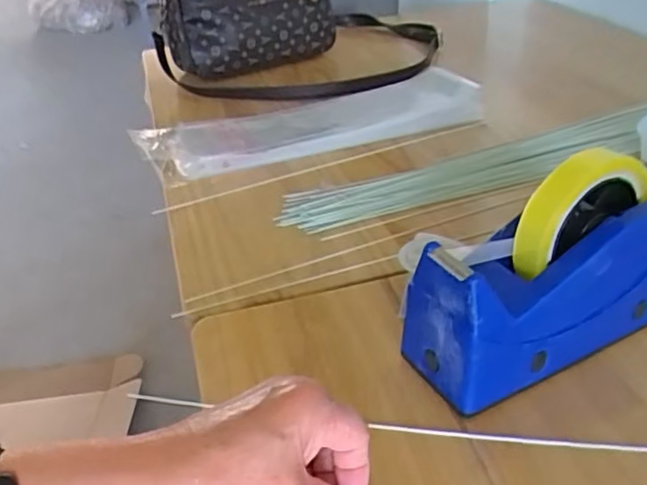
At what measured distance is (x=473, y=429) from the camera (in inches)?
14.93

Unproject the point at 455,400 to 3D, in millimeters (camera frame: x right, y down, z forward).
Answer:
(80, 96, 383)

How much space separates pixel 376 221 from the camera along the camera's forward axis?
1.916 feet

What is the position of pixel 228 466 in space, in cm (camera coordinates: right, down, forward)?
(-4.0, 9.4, 26.5)

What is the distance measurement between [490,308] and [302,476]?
140mm

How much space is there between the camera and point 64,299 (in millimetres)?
1371

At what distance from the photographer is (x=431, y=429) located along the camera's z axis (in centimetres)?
38.3

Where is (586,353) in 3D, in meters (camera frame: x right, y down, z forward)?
(0.172, 0.072, 0.413)

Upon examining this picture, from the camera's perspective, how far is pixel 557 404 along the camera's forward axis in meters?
0.396

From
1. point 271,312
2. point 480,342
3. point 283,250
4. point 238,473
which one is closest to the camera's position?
point 238,473

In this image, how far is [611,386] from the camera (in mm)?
405

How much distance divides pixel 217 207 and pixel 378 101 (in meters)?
0.294

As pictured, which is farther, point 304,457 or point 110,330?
point 110,330

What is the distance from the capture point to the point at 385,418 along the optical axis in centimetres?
39.2

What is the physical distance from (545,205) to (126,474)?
268mm

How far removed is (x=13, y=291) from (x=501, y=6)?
1171 millimetres

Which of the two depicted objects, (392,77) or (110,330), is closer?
(392,77)

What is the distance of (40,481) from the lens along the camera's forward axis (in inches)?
9.83

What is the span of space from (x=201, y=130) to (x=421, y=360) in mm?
450

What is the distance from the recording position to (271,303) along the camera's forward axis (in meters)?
0.495

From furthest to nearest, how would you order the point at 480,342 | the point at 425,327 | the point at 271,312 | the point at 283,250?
the point at 283,250 → the point at 271,312 → the point at 425,327 → the point at 480,342

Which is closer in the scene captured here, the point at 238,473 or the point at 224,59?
the point at 238,473

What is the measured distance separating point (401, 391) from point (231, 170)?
0.369m
